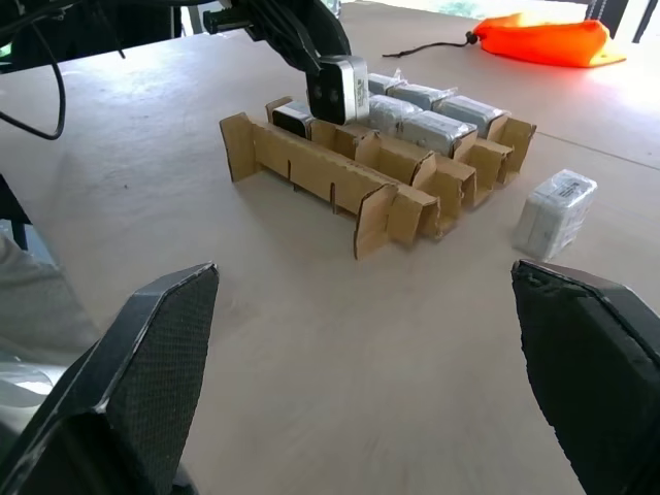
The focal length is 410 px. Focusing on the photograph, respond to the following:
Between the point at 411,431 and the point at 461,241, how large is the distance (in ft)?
0.426

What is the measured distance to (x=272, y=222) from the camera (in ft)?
0.915

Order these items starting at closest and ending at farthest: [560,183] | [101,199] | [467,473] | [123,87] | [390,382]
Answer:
[467,473] → [390,382] → [560,183] → [101,199] → [123,87]

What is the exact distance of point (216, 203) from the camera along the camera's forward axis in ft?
0.978

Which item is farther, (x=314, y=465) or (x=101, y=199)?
(x=101, y=199)

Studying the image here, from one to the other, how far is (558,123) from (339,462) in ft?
1.219

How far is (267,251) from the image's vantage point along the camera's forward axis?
10.02 inches

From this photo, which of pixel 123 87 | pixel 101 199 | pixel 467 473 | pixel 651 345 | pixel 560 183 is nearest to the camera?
pixel 651 345

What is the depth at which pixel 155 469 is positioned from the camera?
0.065 meters

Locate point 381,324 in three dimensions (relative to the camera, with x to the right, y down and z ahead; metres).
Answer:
(0.029, 0.040, 0.208)

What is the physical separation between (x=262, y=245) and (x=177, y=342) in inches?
7.21

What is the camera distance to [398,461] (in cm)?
15.5

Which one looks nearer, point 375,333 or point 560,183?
point 375,333

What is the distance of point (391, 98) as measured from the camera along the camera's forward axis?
323 millimetres

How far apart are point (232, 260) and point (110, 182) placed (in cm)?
14.9

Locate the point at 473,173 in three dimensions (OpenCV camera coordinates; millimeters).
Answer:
(97, -47, 264)

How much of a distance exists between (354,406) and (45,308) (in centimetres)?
62.2

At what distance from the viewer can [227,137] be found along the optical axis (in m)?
0.309

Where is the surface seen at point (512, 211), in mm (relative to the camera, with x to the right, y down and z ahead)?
(129, -23, 278)

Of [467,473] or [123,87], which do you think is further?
[123,87]

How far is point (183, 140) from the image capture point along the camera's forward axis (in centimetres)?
37.7

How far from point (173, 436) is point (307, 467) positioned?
0.097m

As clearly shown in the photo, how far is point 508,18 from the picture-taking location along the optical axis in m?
0.552
